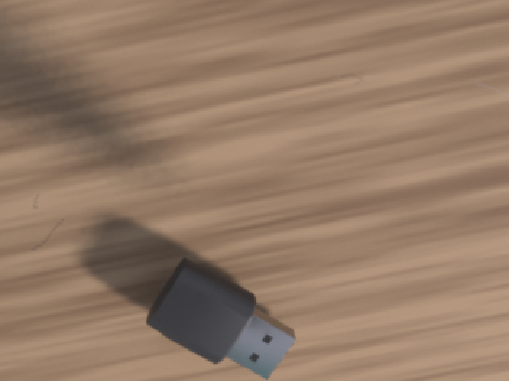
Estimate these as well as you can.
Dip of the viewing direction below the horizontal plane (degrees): 74
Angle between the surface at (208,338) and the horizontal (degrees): 0
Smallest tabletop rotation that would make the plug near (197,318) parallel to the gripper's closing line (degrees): 33
